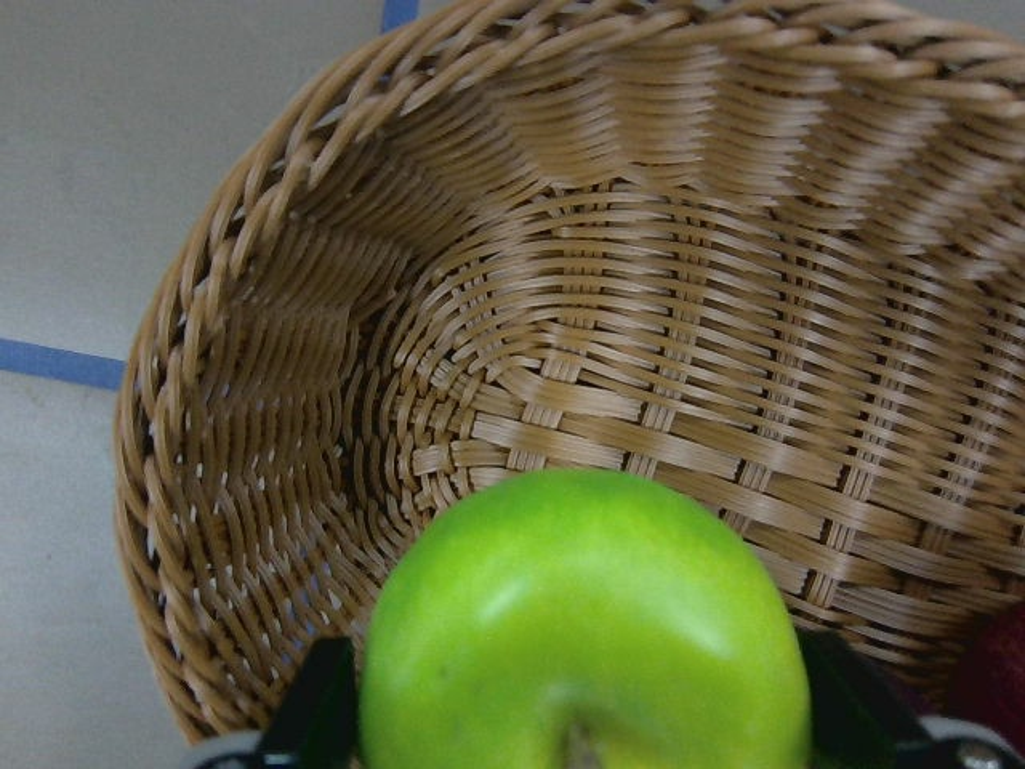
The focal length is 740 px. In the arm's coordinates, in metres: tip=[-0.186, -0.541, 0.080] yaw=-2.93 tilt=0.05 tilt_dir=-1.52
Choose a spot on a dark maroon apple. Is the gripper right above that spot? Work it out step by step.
Dark maroon apple: at (987, 681)
Where the gripper would land: (570, 652)
Error right in the image ≈ 0.119 m
Error up in the image ≈ -0.031 m
Image right, in the arm's axes = (cos(yaw), sin(yaw)) = (cos(-2.93), sin(-2.93)) = (-0.978, -0.210)
Image up, in the arm's axes = (-sin(yaw), cos(yaw)) = (0.210, -0.978)
Move = error right × image right + error up × image up = 0.119 × (-0.978, -0.210) + (-0.031) × (0.210, -0.978) = (-0.123, 0.005) m
Target = tip + move = (-0.186, -0.541) + (-0.123, 0.005) = (-0.309, -0.536) m
Length of the move = √((-0.123)² + 0.005²) = 0.123 m
Lined up (within 0.02 m)? 0.123 ≥ 0.02, so no
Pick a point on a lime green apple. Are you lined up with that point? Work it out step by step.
Lime green apple: at (574, 617)
Where the gripper would land: (570, 652)
Error right in the image ≈ -0.002 m
Error up in the image ≈ 0.021 m
Image right, in the arm's axes = (cos(yaw), sin(yaw)) = (cos(-2.93), sin(-2.93)) = (-0.978, -0.210)
Image up, in the arm's axes = (-sin(yaw), cos(yaw)) = (0.210, -0.978)
Move = error right × image right + error up × image up = -0.002 × (-0.978, -0.210) + 0.021 × (0.210, -0.978) = (0.006, -0.020) m
Target = tip + move = (-0.186, -0.541) + (0.006, -0.020) = (-0.180, -0.561) m
Length of the move = √(0.006² + (-0.020)²) = 0.021 m
Lined up (within 0.02 m)? 0.021 ≥ 0.02, so no
